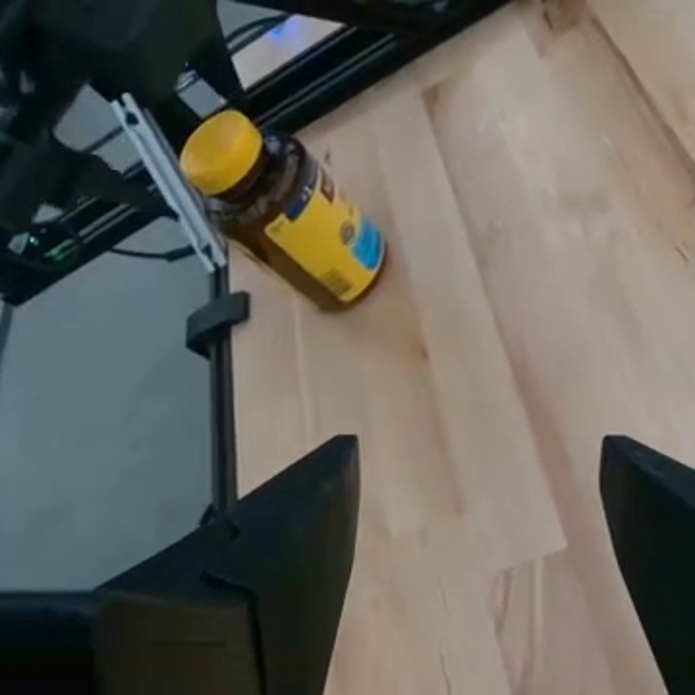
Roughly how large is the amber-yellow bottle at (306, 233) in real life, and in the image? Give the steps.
Actual size ≈ 14.1 cm
Endpoints: (199, 126), (366, 292)
Size in the image = √((366 − 199)² + (292 − 126)²) = 235 px
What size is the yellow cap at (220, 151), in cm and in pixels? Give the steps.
Actual size ≈ 4.5 cm
Endpoints: (191, 181), (250, 123)
Size in the image = √((250 − 191)² + (181 − 123)²) = 83 px
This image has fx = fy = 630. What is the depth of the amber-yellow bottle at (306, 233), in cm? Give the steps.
Distance from the camera = focal length × actual size / size in the image = 630 × 14.1 / 235 = 37.8 cm
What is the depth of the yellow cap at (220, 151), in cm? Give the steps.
Distance from the camera = focal length × actual size / size in the image = 630 × 4.5 / 83 = 34.2 cm
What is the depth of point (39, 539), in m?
1.787
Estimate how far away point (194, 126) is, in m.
0.541
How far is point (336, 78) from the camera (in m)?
0.538
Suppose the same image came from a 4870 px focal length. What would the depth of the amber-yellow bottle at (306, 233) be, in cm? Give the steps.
Distance from the camera = focal length × actual size / size in the image = 4870 × 14.1 / 235 = 292.2 cm
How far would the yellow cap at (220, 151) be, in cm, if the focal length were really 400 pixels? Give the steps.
Distance from the camera = focal length × actual size / size in the image = 400 × 4.5 / 83 = 21.7 cm
